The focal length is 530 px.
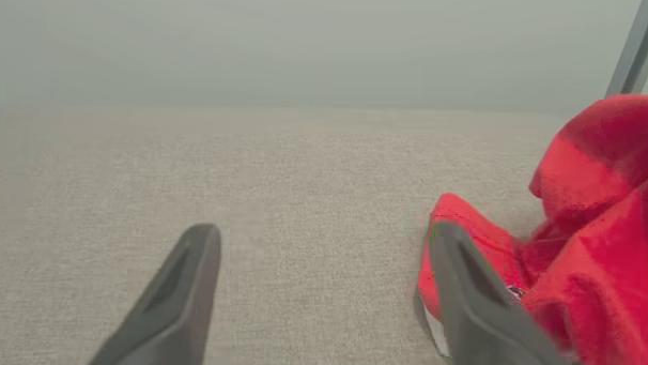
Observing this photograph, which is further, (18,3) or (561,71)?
(561,71)

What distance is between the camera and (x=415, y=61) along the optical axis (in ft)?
2.454

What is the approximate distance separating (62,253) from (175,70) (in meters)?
0.474

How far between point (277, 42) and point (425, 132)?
344 millimetres

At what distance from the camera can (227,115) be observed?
0.436 metres

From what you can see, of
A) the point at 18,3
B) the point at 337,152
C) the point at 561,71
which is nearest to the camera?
the point at 337,152

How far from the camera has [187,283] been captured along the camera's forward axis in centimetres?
8.7

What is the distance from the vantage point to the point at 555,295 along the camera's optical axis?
0.199 m

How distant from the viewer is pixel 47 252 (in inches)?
11.10

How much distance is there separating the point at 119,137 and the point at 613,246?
1.069 ft

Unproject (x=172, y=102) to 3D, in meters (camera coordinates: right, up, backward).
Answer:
(-0.212, 0.112, -0.739)

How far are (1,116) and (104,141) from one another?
97 millimetres

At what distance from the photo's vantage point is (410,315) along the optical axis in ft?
0.848

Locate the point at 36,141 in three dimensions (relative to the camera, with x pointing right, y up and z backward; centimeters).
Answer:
(-20.5, 2.9, -37.6)

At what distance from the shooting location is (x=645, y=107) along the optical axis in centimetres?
23.3

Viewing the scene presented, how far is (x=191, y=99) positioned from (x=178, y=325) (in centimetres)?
69.3

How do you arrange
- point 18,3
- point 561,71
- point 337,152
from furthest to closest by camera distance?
point 561,71
point 18,3
point 337,152

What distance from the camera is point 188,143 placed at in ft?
1.269

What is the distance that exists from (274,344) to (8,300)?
0.130 meters

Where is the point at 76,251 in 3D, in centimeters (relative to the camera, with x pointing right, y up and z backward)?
(-13.2, -3.6, -28.3)

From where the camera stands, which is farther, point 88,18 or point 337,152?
point 88,18

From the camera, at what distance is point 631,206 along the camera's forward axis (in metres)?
0.223

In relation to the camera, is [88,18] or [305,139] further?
[88,18]
